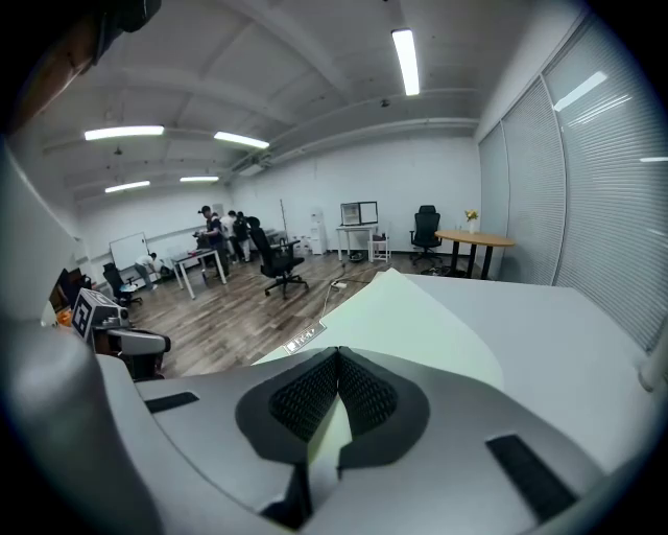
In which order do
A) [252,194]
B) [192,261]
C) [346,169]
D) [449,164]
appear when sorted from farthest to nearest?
[252,194] → [192,261] → [346,169] → [449,164]

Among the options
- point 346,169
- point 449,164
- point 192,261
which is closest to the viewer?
point 449,164

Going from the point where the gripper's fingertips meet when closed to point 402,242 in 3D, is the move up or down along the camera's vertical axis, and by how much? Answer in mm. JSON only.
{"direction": "up", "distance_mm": 640}

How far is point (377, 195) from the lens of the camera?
127.60 inches

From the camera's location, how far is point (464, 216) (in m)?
2.536

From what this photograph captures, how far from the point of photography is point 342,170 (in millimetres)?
3372

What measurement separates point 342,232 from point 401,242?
144.1 cm

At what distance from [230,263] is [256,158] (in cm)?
307.7

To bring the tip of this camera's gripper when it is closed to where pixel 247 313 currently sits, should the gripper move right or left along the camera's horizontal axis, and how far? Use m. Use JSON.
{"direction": "left", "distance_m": 1.100}

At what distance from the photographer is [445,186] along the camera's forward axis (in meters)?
2.558

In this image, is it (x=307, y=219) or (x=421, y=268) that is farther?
(x=307, y=219)

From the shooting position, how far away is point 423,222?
2818 mm

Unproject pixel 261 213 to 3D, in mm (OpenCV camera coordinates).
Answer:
(-2601, -1882, 4861)

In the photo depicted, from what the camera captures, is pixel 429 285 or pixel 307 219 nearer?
pixel 429 285

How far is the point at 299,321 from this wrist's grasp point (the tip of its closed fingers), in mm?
1595

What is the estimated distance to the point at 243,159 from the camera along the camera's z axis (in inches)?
130.69

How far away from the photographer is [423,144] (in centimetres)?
248.0

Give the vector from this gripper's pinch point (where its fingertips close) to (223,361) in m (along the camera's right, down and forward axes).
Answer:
(-0.980, 0.733, 0.967)

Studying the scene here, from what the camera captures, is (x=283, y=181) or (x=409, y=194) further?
(x=283, y=181)

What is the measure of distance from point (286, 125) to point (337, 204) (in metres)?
2.406

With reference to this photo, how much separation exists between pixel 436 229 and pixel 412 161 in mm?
1481

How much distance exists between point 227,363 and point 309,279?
1.699 m

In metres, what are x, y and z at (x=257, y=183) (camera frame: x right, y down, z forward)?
(-2.706, -2.866, 4.547)

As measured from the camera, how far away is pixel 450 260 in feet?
8.818

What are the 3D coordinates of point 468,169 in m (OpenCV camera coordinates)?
(2.481, -1.915, 2.230)

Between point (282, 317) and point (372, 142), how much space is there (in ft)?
12.401

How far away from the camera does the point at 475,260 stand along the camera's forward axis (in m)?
2.514
